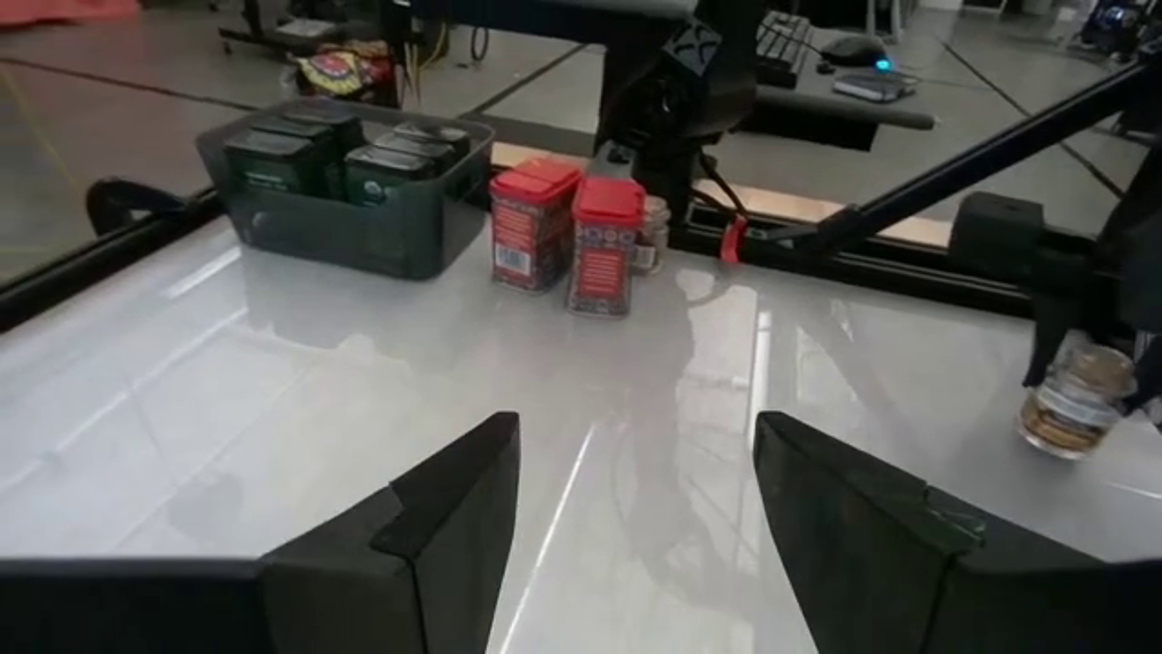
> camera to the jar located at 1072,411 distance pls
Depth: 13 inches.
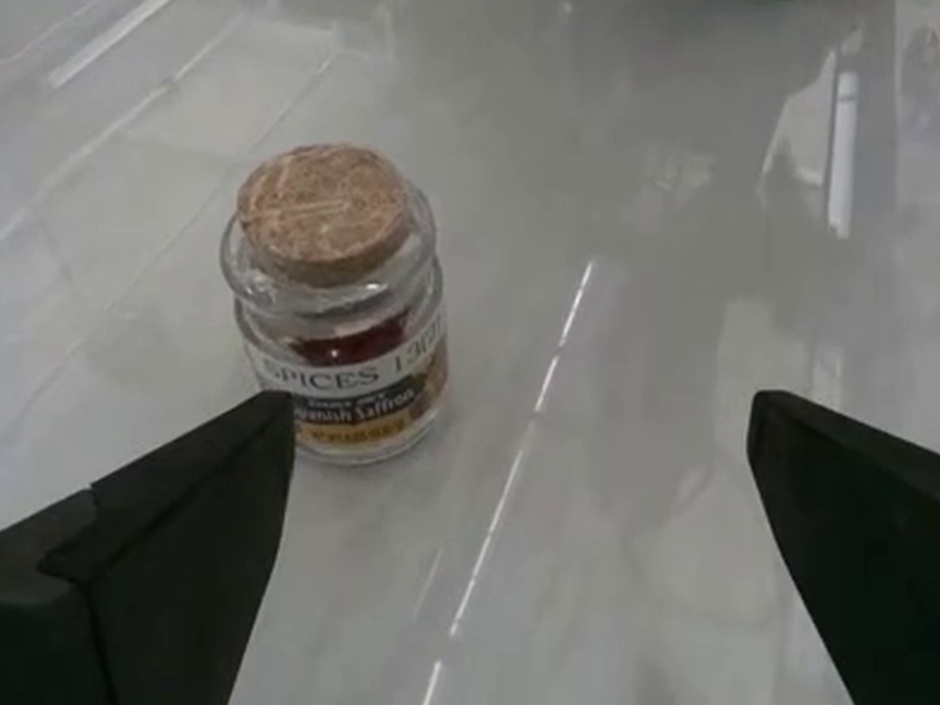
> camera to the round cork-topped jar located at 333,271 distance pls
Depth: 5 inches.
